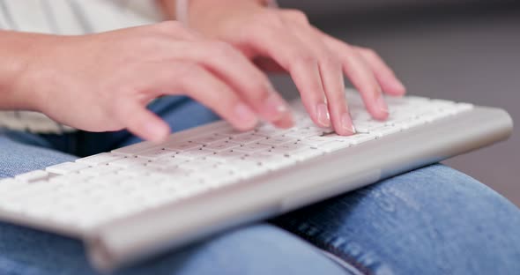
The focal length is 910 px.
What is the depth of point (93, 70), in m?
0.481
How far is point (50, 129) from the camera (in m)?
0.630
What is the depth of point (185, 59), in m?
0.460
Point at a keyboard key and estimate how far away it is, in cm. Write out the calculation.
Position in the image: (100, 159)
Opposite edges: (76, 161), (122, 156)
Span in the image = sqrt((122 - 76)**2 + (161 - 156)**2) = 46 px
Actual span ~ 2.5 cm
Depth = focal length * actual span / span in the image = 910 * 2.5 / 46 = 49.5 cm
